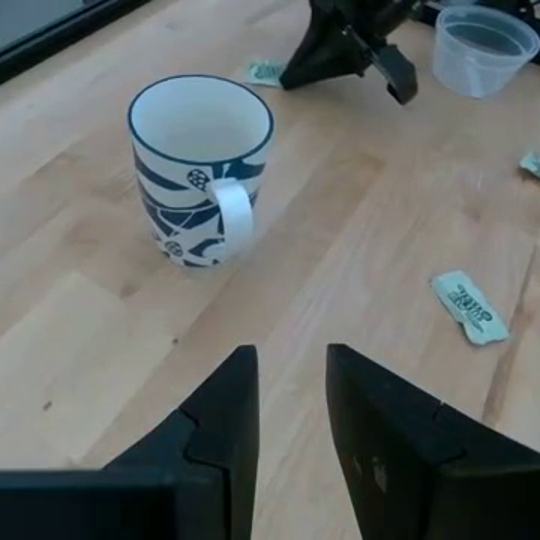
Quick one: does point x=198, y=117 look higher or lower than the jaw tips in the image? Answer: In the image, point x=198, y=117 appears higher than the jaw tips.
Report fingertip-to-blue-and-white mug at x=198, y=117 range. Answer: Around 9.7 in to the blue-and-white mug.
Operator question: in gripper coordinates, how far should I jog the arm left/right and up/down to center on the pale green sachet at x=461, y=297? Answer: The gripper should go 5.9 in to the right and 3.3 in down.
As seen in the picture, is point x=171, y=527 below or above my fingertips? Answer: Point x=171, y=527 appears below the fingertips in the picture.
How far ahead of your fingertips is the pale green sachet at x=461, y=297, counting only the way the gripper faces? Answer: 9.4 in ahead.
